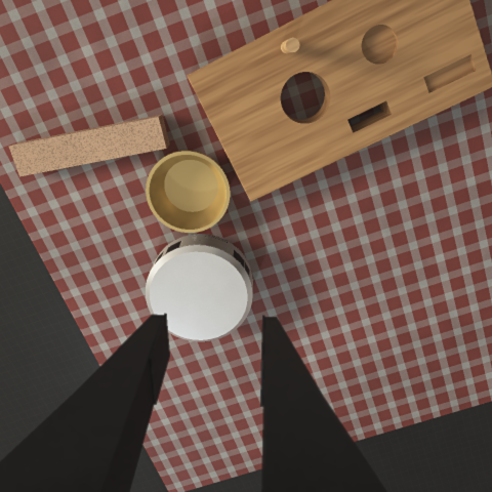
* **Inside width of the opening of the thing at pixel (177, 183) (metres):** 0.058 meters
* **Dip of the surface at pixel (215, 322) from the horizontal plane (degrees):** 0°
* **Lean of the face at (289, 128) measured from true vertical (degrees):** 90°
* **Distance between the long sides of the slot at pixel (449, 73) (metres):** 0.012 meters
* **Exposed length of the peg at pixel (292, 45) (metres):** 0.050 meters
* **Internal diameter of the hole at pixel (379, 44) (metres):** 0.025 meters
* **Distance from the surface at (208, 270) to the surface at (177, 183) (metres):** 0.072 meters
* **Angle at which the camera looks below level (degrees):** 70°
